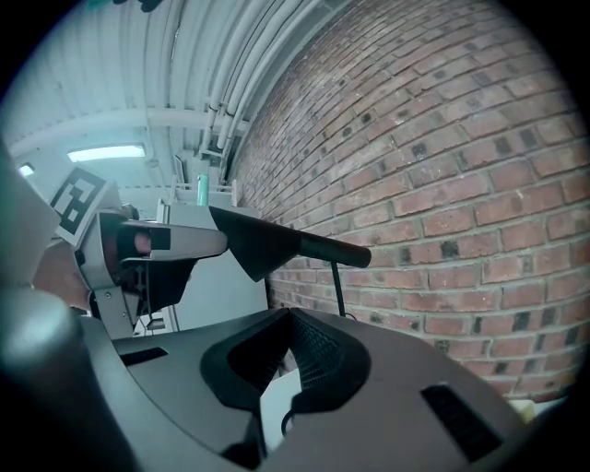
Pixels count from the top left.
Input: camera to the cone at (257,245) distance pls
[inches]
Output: About 7.4 inches from the camera.
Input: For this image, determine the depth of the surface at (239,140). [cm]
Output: Close to 146.2 centimetres.
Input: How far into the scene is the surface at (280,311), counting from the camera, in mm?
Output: Estimated at 99 millimetres.
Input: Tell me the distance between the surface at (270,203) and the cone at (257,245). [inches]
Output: Roughly 26.5 inches in a straight line.
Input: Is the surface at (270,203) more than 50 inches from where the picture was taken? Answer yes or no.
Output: No.
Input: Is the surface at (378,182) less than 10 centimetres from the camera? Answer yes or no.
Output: No.
